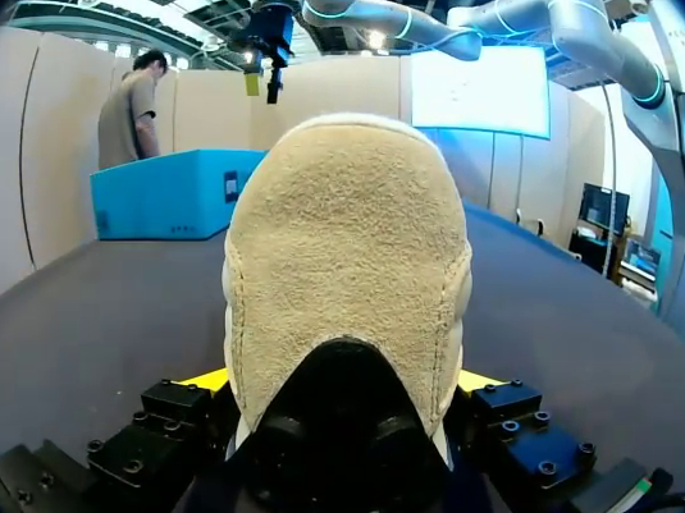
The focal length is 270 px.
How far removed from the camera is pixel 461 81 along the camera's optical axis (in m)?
1.469

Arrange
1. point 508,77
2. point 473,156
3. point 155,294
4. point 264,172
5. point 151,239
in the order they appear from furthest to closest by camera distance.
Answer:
point 473,156
point 508,77
point 151,239
point 155,294
point 264,172

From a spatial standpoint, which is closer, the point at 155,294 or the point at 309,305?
the point at 309,305

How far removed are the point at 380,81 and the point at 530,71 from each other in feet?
4.180

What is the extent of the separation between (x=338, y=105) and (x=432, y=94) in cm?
85.6

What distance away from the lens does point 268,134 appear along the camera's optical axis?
95.19 inches

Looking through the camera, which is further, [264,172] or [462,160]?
[462,160]

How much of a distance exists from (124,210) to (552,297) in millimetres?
653

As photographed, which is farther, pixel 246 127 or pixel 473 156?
pixel 246 127

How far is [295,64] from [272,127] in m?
0.688

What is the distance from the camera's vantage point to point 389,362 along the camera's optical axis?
0.180 ft

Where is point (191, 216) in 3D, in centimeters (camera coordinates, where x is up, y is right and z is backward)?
(6.3, -23.3, -37.0)

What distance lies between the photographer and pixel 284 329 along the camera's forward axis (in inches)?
2.26

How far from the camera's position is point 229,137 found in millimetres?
2323

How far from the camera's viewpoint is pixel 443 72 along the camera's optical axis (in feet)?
5.048

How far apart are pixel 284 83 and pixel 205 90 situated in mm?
780

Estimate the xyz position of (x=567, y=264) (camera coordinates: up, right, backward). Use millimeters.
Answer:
(-8, 368, -330)

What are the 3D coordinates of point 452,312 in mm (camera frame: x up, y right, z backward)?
(-13, 26, -59)

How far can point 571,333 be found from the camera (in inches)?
6.58

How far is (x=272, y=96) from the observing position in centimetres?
43.9

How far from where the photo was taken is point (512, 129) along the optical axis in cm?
133.9

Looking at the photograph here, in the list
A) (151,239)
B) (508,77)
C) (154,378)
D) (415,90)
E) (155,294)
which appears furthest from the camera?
(415,90)

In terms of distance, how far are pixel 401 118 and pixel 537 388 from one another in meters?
2.329
